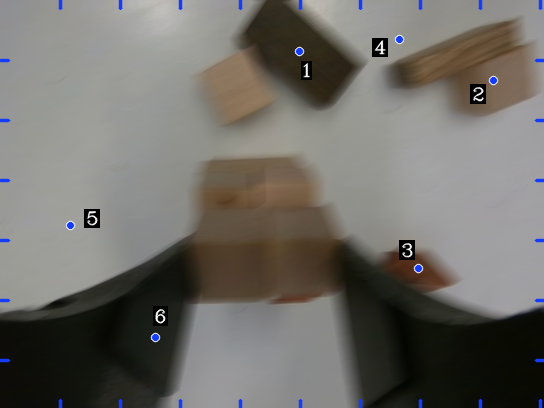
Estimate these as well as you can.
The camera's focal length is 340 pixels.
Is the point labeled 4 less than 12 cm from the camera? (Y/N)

N.

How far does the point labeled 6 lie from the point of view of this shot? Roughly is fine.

10 cm.

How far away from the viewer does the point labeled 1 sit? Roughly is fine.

17 cm.

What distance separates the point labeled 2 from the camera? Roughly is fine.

18 cm.

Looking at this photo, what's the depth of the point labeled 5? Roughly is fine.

22 cm.

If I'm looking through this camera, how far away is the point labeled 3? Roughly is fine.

23 cm.

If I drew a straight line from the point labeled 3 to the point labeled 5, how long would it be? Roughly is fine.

24 cm.

